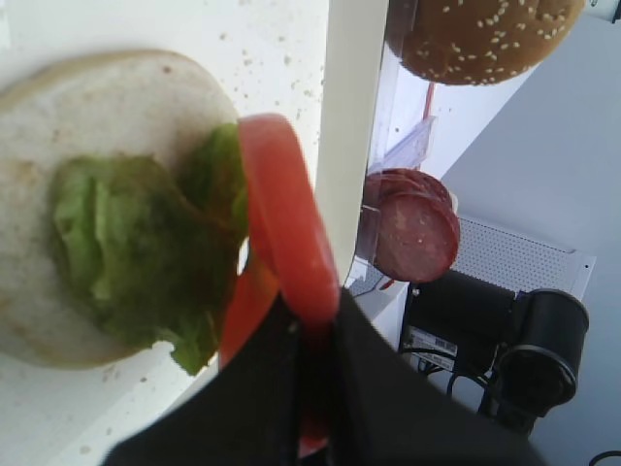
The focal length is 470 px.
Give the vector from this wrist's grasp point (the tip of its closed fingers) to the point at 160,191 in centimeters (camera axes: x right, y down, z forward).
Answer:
(-4.0, -3.3, 0.3)

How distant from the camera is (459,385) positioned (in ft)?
1.55

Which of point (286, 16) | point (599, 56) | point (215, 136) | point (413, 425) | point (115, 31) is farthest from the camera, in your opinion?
point (599, 56)

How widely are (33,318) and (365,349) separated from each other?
0.08 m

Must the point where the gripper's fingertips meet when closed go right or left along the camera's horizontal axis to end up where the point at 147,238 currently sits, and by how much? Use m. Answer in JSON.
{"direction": "left", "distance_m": 0.044}

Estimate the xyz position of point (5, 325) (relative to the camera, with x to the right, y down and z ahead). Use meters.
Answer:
(-0.069, 0.026, 0.108)

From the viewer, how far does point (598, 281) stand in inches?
63.71

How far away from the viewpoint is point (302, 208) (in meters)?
0.10

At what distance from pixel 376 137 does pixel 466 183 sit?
1572 millimetres

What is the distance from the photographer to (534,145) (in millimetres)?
1558

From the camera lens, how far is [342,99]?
0.22 meters

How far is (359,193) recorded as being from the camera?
9.69 inches

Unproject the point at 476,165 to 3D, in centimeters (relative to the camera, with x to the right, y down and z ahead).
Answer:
(58.0, -15.6, 167.5)

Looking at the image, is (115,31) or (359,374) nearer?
(359,374)

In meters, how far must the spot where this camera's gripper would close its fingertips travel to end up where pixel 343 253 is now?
0.15

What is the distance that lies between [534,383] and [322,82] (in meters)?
0.34

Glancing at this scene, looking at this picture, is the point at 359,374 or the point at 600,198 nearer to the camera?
the point at 359,374

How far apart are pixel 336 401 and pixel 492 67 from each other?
0.18 metres

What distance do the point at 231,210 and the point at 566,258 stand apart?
5.645 feet

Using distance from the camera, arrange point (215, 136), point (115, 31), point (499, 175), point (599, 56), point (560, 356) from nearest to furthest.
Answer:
point (115, 31)
point (215, 136)
point (560, 356)
point (599, 56)
point (499, 175)

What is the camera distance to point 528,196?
1.62 metres

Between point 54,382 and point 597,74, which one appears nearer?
point 54,382

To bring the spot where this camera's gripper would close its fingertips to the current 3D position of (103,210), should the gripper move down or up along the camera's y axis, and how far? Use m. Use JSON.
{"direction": "up", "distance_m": 0.028}

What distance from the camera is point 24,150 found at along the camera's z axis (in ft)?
0.32

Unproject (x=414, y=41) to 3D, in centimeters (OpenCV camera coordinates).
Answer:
(4.7, -7.7, 21.9)

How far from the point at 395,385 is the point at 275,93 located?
140 millimetres

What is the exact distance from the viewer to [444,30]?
0.21 meters
